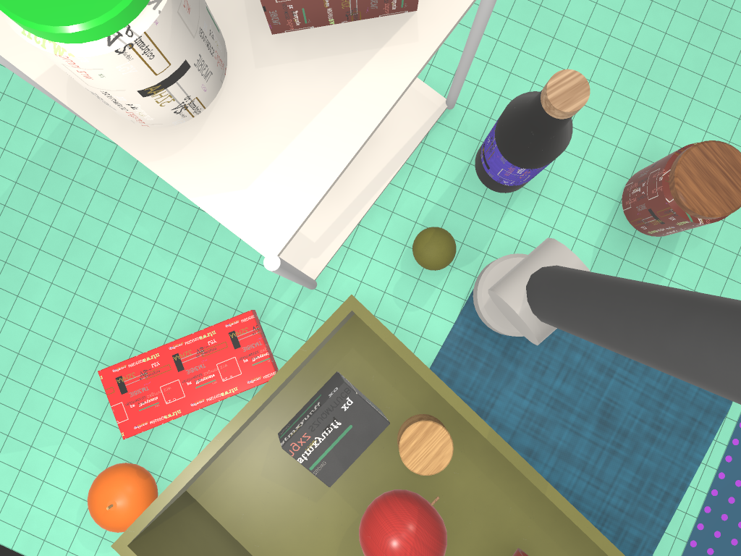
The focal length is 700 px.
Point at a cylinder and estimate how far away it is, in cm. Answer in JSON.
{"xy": [425, 444], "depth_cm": 64.6}
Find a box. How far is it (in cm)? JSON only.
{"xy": [188, 373], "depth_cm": 67.8}
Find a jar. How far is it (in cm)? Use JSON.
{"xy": [684, 190], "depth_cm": 58.6}
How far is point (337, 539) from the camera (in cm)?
68.6
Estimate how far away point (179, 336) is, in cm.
70.2
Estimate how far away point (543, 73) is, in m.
0.717
